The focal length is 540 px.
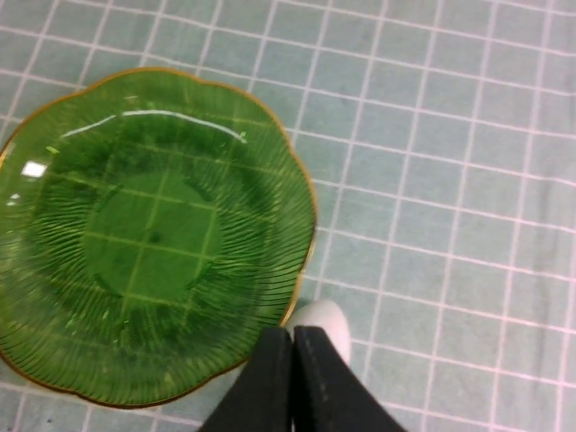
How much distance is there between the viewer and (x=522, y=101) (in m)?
0.467

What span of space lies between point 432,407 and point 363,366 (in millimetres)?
56

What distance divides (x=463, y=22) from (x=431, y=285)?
236 mm

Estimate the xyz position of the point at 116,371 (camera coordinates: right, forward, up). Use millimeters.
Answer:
(-122, 383, -110)

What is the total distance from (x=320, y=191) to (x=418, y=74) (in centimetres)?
13.6

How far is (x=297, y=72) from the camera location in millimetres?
469

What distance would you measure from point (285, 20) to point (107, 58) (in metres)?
0.158

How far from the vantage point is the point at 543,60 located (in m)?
0.478

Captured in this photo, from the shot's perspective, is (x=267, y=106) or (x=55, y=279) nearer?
(x=55, y=279)

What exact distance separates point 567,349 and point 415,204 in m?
0.156

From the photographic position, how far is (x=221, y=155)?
1.450ft

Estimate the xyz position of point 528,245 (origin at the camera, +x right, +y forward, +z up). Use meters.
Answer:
(0.189, 0.435, -0.023)

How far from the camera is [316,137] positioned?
45.3 centimetres

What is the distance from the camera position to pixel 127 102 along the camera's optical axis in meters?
0.422

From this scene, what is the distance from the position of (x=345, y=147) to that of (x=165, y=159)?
5.84 inches

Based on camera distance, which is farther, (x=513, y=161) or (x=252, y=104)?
(x=513, y=161)

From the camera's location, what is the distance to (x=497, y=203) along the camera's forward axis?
0.443 meters

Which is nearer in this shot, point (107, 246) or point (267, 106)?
point (107, 246)

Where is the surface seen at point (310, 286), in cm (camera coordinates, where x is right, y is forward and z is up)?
(1.7, 42.0, -5.5)

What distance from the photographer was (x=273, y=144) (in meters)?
0.416

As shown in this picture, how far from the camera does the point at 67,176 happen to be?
42.9 cm
